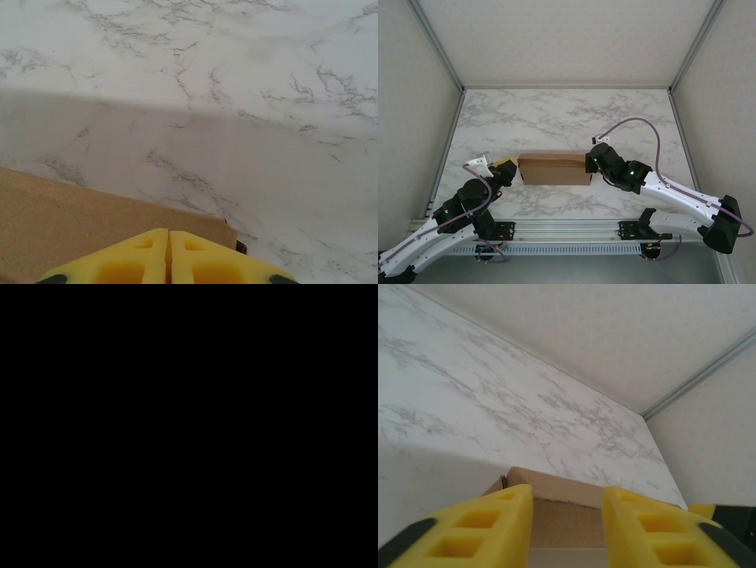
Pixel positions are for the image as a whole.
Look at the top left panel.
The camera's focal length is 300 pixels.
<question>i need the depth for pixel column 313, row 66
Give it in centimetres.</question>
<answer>29.3 centimetres.</answer>
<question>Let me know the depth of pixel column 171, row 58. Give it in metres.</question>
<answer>0.331 metres.</answer>
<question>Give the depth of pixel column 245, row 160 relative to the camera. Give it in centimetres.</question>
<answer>27.7 centimetres.</answer>
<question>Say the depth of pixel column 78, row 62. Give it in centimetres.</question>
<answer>35.9 centimetres.</answer>
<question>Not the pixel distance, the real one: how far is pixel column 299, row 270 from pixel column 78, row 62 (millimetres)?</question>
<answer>317 millimetres.</answer>
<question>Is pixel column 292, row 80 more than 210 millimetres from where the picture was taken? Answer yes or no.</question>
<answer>Yes.</answer>
